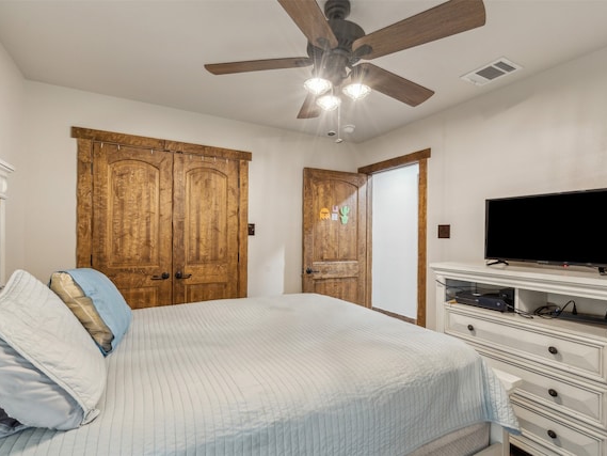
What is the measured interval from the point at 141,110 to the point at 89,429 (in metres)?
3.01

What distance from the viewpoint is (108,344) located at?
1329 mm

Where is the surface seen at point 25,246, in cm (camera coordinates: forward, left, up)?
(267, 237, -15)

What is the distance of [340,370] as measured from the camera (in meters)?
1.20

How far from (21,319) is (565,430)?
2626mm

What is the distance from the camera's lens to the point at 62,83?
2.73m

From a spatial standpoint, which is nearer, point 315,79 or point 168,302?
point 315,79

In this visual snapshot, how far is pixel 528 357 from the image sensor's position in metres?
1.97

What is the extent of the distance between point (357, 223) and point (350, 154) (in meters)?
0.97

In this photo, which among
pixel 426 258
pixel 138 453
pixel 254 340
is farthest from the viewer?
pixel 426 258

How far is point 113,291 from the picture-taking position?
1.70 m

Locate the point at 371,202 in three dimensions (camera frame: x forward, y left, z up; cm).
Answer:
(434, -95, 35)

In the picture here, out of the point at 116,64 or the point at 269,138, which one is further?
the point at 269,138

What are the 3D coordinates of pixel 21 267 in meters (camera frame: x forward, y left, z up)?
(2.65, 2.37, -0.33)

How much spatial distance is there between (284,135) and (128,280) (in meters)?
2.34

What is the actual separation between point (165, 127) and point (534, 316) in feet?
11.6

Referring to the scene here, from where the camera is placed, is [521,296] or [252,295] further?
[252,295]

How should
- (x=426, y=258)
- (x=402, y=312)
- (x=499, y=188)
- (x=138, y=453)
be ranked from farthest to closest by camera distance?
(x=402, y=312) > (x=426, y=258) > (x=499, y=188) > (x=138, y=453)

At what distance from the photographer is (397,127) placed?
371 cm

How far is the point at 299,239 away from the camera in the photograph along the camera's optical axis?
3910 mm

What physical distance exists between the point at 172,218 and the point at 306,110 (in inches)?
71.1

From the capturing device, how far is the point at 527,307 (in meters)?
2.11

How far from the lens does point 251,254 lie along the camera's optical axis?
3624 millimetres
